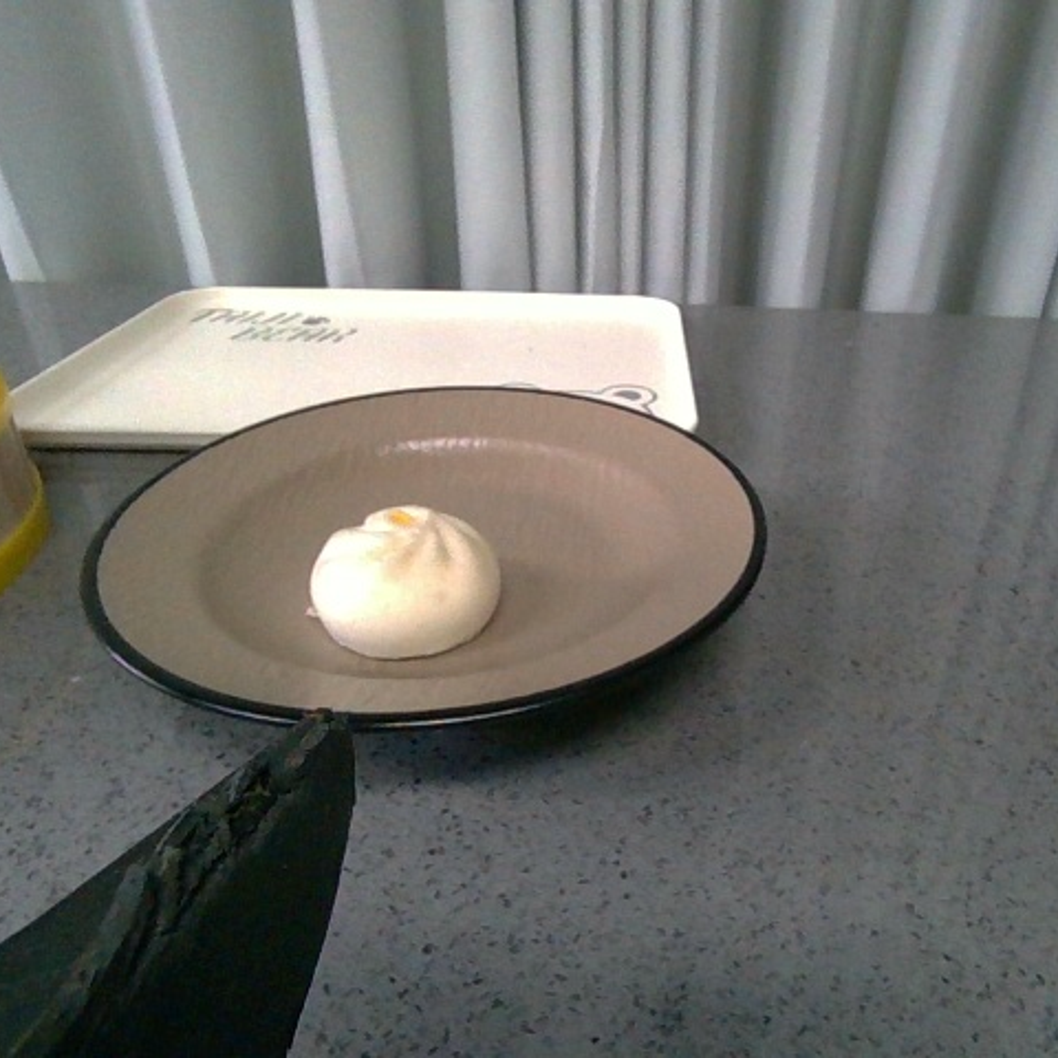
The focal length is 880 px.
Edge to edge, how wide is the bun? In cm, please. 5.9
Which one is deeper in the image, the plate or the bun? plate
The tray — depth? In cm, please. 58.5
